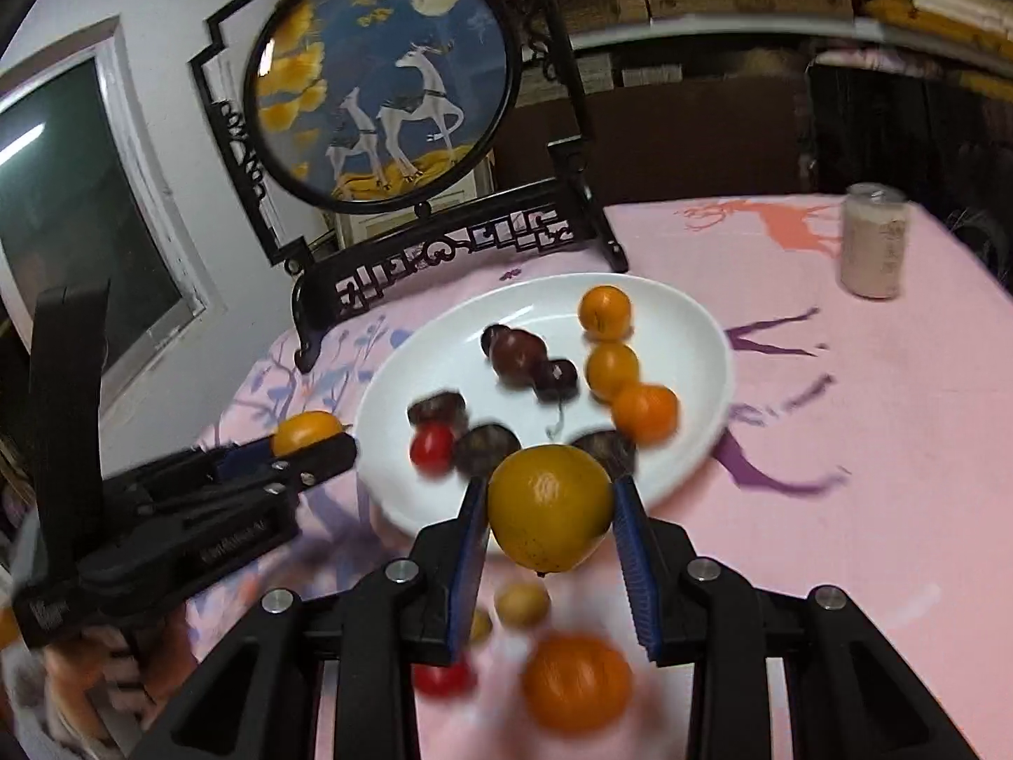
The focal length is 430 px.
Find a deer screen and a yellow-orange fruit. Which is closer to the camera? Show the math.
Deer screen: at (386, 84), depth ≈ 34.2 cm
Yellow-orange fruit: at (550, 508), depth ≈ 10.7 cm
Comparison: 10.7 < 34.2
Closer: yellow-orange fruit
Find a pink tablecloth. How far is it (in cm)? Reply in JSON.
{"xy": [911, 484], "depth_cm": 17.2}
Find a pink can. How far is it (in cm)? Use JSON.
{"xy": [876, 242], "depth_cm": 26.4}
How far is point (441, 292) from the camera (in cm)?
48.5
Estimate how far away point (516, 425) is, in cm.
28.5
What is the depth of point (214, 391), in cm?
100.5
